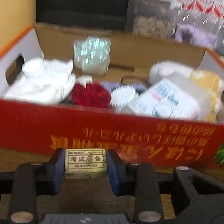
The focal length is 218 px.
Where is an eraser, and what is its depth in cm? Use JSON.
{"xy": [86, 163], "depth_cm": 12.8}
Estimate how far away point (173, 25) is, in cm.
48.8
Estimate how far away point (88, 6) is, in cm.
49.7
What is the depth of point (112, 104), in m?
0.272
